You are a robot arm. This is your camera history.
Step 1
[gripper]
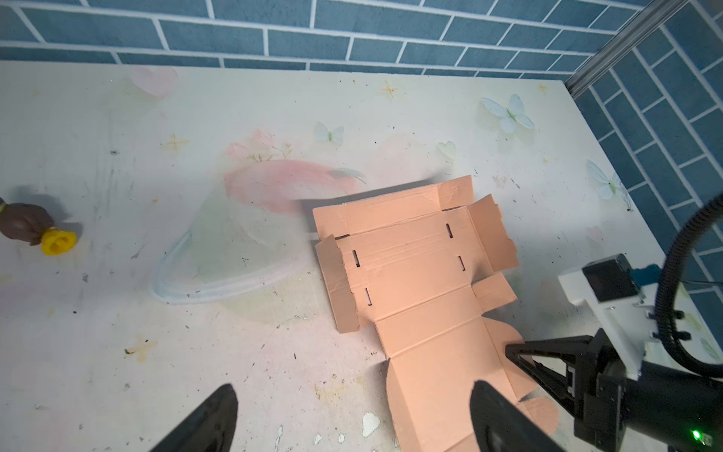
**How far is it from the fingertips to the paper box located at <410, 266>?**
0.248 metres

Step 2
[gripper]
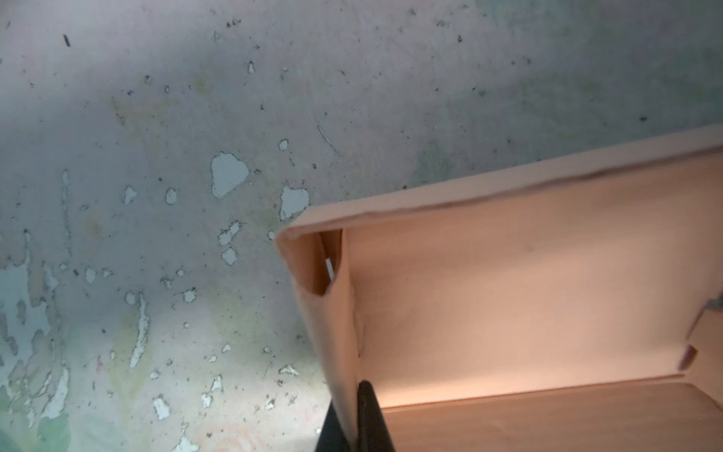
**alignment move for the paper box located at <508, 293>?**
0.069 metres right and 0.022 metres up

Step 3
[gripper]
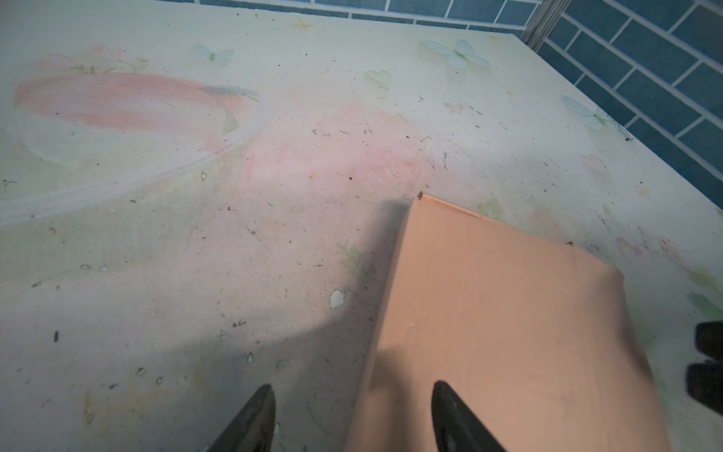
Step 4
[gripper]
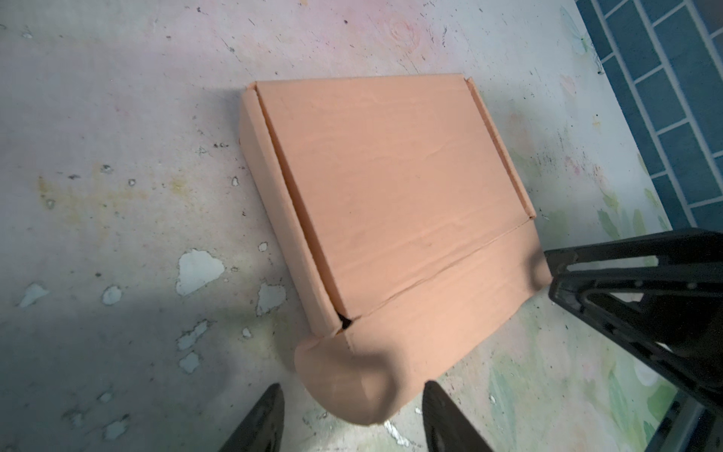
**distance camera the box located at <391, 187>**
0.126 metres

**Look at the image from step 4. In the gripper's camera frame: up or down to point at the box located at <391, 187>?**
up

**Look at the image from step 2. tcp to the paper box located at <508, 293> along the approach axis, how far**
0.027 metres

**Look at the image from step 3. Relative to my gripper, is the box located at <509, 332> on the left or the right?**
right

